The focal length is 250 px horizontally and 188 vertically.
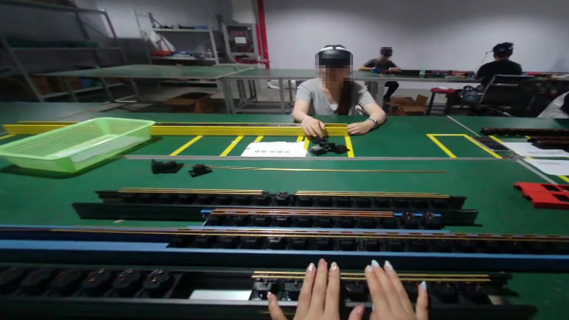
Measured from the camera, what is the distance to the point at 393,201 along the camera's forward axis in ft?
1.821

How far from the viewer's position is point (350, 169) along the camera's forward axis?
795mm

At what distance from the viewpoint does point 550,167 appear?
73.0cm

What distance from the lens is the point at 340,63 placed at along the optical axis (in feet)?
3.972

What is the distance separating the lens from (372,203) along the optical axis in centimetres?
56.2

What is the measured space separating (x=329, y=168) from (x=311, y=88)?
2.773 feet

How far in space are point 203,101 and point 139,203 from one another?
3845 mm

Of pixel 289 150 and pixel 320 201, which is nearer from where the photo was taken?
pixel 320 201

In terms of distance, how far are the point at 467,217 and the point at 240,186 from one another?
1.912 ft

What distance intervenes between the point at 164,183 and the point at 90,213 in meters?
0.177

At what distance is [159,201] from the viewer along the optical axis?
67.5cm

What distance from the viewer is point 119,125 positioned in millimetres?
1288

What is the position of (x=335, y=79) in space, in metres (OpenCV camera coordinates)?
(0.269, -0.573, 1.283)

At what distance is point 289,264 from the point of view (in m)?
0.462

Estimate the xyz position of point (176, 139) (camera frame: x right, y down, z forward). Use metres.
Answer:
(-0.464, -0.132, 1.251)

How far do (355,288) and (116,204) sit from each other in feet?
1.910

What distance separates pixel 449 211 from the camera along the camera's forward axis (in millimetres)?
513

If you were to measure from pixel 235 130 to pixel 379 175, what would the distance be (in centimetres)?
67.1

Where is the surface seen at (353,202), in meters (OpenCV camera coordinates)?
(0.155, 0.127, 0.571)

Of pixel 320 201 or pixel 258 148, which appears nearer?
pixel 320 201
